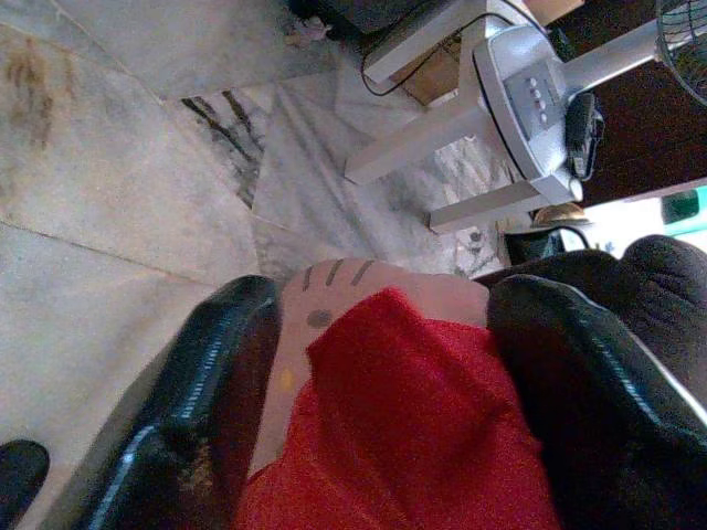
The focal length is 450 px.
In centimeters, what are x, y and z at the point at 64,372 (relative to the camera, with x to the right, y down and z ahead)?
(-37.1, 13.6, 55.9)

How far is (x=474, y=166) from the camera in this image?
1291mm

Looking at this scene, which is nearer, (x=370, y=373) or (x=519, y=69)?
(x=370, y=373)

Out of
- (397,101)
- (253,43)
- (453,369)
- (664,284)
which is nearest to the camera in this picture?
(453,369)

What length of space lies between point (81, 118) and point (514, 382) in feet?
2.369

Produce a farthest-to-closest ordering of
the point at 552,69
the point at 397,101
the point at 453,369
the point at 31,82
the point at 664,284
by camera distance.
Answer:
the point at 397,101 > the point at 552,69 > the point at 31,82 > the point at 664,284 > the point at 453,369

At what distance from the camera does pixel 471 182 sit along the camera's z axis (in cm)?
126.2

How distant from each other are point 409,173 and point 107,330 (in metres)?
0.738

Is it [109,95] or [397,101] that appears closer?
[109,95]

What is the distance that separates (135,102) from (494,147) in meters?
0.568

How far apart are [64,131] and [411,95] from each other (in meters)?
0.803

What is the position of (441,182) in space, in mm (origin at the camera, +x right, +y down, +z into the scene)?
(221, -217, 1162)

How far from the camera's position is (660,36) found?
0.538 metres

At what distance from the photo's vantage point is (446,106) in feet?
2.424

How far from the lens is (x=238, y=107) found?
2.606 feet

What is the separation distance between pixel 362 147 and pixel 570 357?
3.146 ft

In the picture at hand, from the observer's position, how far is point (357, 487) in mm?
79

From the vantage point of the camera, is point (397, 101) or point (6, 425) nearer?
point (6, 425)

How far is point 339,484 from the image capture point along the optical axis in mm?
81

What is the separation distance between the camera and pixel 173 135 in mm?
707

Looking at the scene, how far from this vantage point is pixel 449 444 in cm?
7.5

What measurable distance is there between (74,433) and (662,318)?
71.1 centimetres

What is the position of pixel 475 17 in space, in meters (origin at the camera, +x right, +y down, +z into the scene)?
(0.207, -0.433, 0.766)
